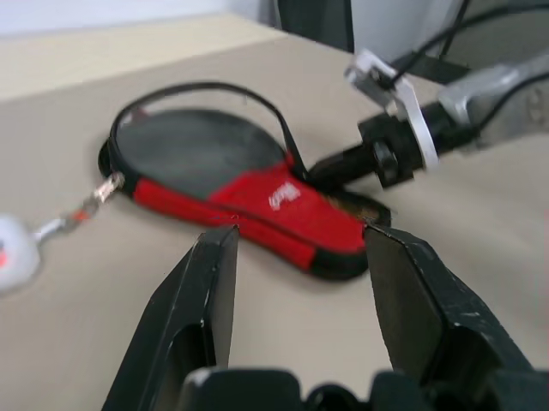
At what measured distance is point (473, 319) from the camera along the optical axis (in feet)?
0.20

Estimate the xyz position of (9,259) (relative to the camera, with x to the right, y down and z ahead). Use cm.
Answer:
(-16.4, 3.1, 20.5)

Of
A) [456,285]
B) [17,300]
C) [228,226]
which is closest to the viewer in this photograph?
[456,285]

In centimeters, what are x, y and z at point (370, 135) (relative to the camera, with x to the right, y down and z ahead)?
(7.9, -6.1, 28.1)

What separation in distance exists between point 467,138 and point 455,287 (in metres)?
0.25

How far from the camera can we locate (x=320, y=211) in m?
0.28

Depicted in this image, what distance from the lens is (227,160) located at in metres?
0.32

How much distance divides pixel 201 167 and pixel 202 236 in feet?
0.75

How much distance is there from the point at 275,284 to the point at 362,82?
18.9 cm

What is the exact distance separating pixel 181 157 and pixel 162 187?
0.05 m

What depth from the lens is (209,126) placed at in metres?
0.37

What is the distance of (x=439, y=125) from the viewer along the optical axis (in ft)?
0.88

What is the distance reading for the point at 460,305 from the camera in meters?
0.06

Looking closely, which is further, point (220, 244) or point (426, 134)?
point (426, 134)

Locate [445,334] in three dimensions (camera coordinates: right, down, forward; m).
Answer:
(0.031, 0.023, 0.062)

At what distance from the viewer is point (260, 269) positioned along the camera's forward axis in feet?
0.84

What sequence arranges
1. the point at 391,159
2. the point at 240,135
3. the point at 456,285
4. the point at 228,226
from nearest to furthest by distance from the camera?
the point at 456,285
the point at 228,226
the point at 391,159
the point at 240,135

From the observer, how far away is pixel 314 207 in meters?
0.28

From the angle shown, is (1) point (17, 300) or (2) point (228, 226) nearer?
(2) point (228, 226)

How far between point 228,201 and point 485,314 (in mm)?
222

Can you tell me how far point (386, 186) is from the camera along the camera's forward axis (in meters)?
0.29

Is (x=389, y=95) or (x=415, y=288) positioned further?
(x=389, y=95)
